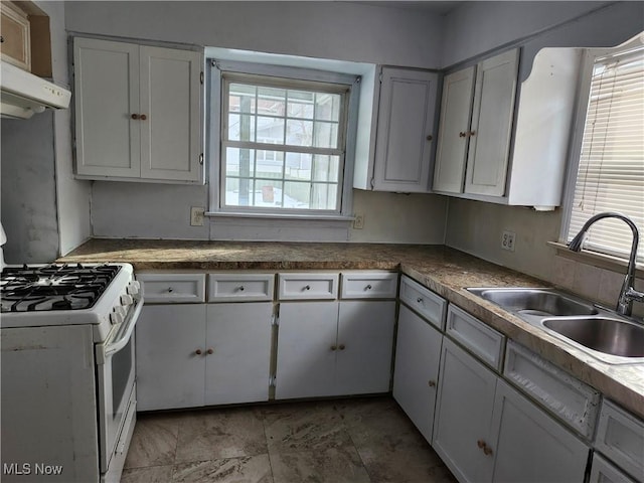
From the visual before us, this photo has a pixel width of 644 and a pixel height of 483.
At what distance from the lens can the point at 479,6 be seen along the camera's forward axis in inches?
92.0

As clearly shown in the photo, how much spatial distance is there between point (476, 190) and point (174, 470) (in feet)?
6.61

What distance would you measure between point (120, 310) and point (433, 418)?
1.50 meters

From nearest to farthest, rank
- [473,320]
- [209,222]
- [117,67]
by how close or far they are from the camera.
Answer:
[473,320]
[117,67]
[209,222]

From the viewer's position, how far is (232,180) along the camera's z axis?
2.83 m

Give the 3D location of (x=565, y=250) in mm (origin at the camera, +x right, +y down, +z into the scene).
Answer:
(1121, 39, 2010)

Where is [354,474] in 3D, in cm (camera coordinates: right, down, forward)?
(15, 108, 202)

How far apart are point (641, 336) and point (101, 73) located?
268 centimetres

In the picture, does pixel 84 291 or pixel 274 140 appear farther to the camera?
pixel 274 140

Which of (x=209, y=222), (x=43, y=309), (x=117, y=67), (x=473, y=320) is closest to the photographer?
(x=43, y=309)

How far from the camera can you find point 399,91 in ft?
8.65

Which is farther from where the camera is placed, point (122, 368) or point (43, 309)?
point (122, 368)

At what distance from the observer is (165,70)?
2.33m

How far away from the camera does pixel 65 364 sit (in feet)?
4.83

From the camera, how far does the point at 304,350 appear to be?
244cm

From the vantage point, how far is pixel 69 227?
88.5 inches

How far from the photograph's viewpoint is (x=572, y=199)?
6.66ft

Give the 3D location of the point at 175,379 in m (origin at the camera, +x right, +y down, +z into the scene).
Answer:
(-0.77, 0.73, 2.30)

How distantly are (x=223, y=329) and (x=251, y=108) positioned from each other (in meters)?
1.40

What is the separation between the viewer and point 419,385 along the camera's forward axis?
2.26 m

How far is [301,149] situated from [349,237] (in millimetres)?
679

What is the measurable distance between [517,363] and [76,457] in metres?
1.60

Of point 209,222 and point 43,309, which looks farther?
point 209,222
